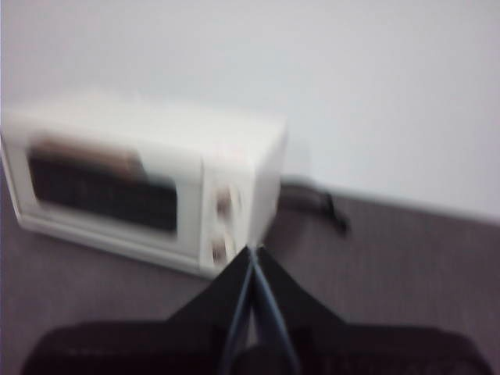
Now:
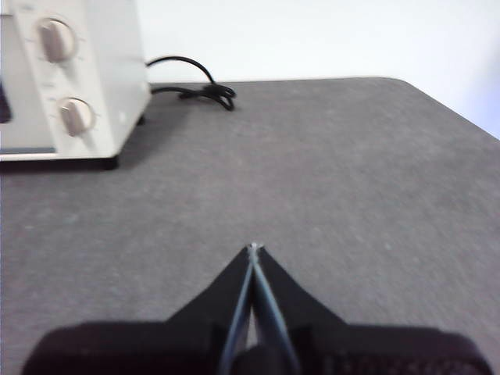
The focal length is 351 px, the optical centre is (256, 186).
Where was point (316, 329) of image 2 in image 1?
on the gripper
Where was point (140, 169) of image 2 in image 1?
hidden
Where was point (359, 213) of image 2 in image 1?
out of view
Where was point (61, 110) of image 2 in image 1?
[214, 245]
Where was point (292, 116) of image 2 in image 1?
[403, 260]
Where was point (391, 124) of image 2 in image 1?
out of view
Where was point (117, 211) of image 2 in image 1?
hidden
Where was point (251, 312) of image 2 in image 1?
on the gripper
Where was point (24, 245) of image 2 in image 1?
hidden
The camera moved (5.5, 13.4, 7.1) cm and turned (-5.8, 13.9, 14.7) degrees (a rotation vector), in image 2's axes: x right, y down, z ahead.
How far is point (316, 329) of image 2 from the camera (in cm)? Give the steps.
Match in image 1: it moves with the camera, so can't triangulate
Depth ≈ 5.7 cm
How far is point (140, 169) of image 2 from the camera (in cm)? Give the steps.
Match in image 1: hidden, so can't triangulate
Depth ≈ 43.7 cm
